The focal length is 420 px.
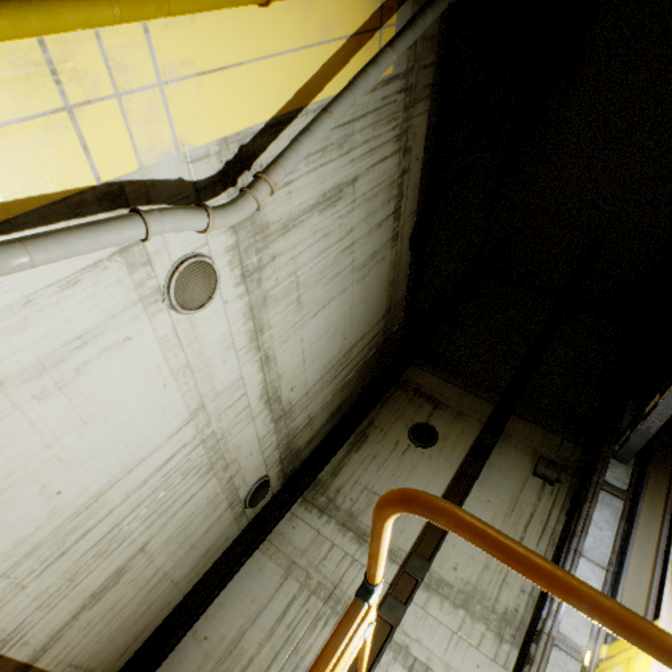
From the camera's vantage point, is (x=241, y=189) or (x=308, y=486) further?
(x=308, y=486)

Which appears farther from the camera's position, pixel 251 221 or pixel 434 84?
pixel 434 84

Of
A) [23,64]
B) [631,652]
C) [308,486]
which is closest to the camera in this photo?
[23,64]

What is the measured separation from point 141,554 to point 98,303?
463cm

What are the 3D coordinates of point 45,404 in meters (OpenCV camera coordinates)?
(-3.10, 0.74, 4.63)

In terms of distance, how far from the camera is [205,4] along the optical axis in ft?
13.1

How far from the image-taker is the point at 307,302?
807cm

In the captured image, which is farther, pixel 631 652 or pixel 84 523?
pixel 84 523

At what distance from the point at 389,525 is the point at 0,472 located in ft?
15.7

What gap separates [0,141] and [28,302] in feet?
4.52

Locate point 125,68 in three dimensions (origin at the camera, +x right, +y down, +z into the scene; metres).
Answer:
(-1.90, -2.41, 4.02)

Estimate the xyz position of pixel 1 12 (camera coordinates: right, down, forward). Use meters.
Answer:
(-2.16, -2.09, 2.93)

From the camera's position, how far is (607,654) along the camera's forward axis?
4.90 m

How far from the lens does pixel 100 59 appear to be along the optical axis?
12.6 ft

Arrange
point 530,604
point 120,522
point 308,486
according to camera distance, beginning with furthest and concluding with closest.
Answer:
point 308,486 → point 530,604 → point 120,522

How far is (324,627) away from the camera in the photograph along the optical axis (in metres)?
8.37

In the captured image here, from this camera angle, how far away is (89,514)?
5.73 m

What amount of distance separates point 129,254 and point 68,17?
2098 millimetres

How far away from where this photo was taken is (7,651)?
5.49 meters

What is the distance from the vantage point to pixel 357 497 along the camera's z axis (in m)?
10.4

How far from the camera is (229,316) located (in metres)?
6.45

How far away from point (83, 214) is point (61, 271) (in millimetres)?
590

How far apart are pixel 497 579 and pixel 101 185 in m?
10.1
